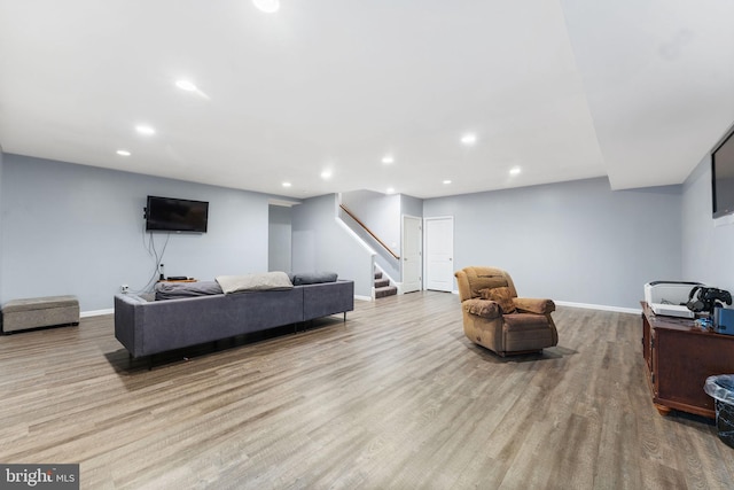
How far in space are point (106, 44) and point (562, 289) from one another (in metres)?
7.44

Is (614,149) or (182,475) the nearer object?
(182,475)

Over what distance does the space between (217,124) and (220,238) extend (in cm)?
393

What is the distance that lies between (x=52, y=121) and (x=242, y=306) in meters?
2.86

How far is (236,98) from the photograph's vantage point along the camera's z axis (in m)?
2.83

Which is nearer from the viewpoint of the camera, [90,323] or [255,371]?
[255,371]

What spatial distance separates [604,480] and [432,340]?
2.42 meters

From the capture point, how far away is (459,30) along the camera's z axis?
193cm

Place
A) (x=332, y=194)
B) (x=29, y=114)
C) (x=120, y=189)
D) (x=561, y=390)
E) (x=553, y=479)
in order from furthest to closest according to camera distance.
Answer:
(x=332, y=194)
(x=120, y=189)
(x=29, y=114)
(x=561, y=390)
(x=553, y=479)

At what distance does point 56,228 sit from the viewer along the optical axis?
16.2ft

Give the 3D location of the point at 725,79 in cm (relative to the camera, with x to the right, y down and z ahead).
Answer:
(230, -106, 199)

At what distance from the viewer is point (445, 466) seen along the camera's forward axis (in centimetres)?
167

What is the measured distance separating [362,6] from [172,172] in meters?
5.27

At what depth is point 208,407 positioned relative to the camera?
2260 millimetres

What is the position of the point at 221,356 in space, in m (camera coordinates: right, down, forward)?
(-1.56, 1.20, 3.34)

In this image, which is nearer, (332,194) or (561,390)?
(561,390)

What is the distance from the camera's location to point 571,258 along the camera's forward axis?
618cm

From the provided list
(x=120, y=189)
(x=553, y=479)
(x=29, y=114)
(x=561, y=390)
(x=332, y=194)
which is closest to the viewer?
(x=553, y=479)

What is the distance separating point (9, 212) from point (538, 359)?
291 inches

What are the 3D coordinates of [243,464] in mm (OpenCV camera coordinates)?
(-666, 1184, 1678)

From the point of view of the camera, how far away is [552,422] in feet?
6.90

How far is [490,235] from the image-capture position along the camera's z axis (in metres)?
7.23

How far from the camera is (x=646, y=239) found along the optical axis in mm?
5453
